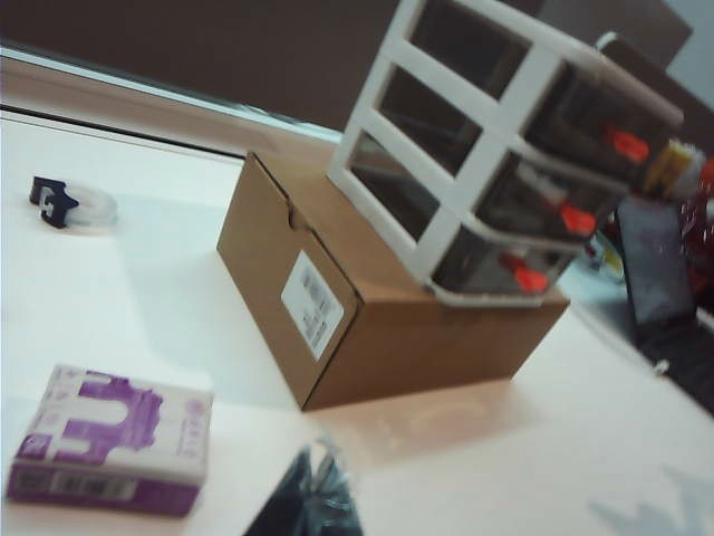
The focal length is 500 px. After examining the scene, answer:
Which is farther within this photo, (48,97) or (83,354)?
(48,97)

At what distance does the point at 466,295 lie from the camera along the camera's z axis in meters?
0.33

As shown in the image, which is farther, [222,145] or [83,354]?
[222,145]

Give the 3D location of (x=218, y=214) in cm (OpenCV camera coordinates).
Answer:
(-13.6, -5.0, 46.4)

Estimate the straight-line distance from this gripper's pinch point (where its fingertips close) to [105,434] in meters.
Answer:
0.16

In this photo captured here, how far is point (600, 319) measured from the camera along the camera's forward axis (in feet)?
2.32

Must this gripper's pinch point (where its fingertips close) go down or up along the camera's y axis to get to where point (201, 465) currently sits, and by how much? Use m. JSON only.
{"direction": "down", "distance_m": 0.048}

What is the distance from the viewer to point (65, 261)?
1.076 ft

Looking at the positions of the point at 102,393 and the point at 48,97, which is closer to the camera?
the point at 102,393

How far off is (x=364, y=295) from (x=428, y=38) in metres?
0.19

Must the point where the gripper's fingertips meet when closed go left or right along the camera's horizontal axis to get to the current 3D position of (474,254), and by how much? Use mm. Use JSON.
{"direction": "right", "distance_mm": 77}

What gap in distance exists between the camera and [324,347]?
30.0 centimetres

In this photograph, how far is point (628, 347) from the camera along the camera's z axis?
671 millimetres

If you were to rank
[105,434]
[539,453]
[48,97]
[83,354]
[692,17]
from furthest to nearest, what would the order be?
[692,17] > [48,97] > [539,453] > [83,354] > [105,434]

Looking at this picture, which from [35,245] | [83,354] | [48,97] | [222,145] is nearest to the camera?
[83,354]

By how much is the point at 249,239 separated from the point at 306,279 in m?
0.08

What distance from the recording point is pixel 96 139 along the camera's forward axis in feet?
1.56

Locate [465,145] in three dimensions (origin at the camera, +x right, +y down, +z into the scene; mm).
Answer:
(62, -77, 316)

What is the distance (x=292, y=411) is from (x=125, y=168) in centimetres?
28.8

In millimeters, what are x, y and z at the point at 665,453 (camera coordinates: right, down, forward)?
(285, 176, 485)

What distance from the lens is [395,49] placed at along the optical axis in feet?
1.16

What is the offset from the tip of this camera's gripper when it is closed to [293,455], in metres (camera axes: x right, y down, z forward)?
(-0.032, 0.067, 0.192)

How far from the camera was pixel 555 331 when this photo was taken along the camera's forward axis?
60.3 cm

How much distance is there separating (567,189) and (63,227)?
343 millimetres

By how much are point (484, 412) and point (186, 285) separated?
0.25 meters

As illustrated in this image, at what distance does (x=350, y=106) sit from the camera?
781 millimetres

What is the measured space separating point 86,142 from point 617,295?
0.79 m
